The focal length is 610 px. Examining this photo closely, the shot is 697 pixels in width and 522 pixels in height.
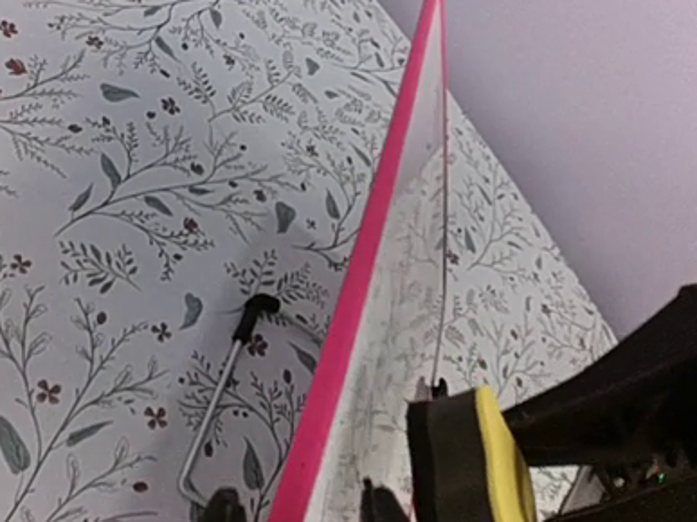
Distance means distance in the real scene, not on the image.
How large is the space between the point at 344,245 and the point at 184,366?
198 millimetres

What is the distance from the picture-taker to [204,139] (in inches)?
18.16

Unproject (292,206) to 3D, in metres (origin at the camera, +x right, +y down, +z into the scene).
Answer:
(-0.045, -0.044, 0.491)

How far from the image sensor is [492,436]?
0.419ft

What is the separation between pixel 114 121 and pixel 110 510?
26.6 centimetres

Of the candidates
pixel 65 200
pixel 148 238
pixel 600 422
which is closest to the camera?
pixel 600 422

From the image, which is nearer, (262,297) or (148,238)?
(148,238)

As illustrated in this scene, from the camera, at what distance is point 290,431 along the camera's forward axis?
38.1 centimetres

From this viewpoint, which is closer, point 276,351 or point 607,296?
point 276,351

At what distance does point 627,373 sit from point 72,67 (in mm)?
413

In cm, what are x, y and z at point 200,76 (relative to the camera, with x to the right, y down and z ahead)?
(-12.5, -15.7, 49.6)

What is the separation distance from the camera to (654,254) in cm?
78.2

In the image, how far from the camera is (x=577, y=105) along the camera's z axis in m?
0.791

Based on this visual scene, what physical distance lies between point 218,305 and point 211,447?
9.7cm

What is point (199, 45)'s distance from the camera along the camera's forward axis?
51.5 centimetres

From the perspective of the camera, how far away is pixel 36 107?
0.366 metres

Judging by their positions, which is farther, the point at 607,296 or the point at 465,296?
the point at 607,296

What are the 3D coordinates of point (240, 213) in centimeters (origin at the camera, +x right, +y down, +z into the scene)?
(-8.0, -3.5, 44.7)

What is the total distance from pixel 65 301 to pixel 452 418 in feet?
0.855

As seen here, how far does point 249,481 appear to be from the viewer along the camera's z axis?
34.2cm

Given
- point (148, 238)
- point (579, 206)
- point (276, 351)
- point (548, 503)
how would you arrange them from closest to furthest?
point (148, 238), point (276, 351), point (548, 503), point (579, 206)

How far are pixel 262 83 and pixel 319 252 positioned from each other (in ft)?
0.586

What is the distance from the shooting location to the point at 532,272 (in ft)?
2.362
